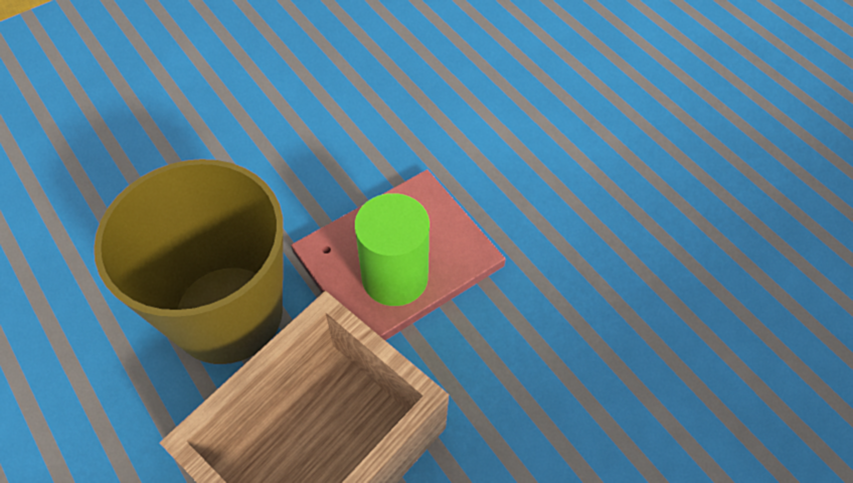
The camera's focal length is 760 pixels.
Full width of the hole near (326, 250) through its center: 0.5 cm
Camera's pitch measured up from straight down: 32 degrees
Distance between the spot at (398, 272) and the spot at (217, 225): 9.7 cm
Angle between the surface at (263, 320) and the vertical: 9 degrees
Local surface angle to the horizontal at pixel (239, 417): 90 degrees
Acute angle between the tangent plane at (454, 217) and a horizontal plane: 0 degrees
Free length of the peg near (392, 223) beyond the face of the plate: 5.1 cm
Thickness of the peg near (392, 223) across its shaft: 3.5 cm
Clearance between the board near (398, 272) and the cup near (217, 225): 1.7 cm
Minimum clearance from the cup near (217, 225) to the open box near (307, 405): 1.4 cm
